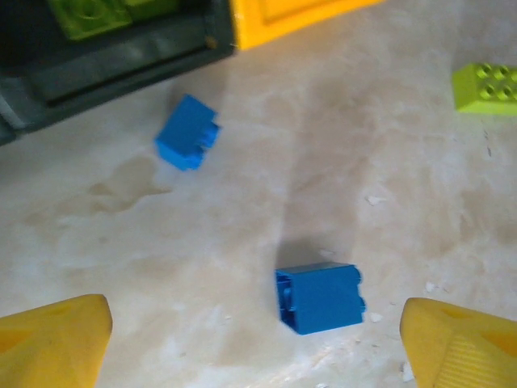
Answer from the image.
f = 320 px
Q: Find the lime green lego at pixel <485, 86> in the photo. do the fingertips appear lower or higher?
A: lower
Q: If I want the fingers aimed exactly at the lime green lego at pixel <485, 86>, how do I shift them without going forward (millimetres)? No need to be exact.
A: 168 to the right, then 43 up
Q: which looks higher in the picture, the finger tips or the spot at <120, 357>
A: the finger tips
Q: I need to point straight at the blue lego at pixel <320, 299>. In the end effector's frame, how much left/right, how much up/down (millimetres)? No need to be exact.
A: 35 to the right, then 51 down
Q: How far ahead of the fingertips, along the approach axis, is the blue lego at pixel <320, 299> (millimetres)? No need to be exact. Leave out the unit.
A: 59
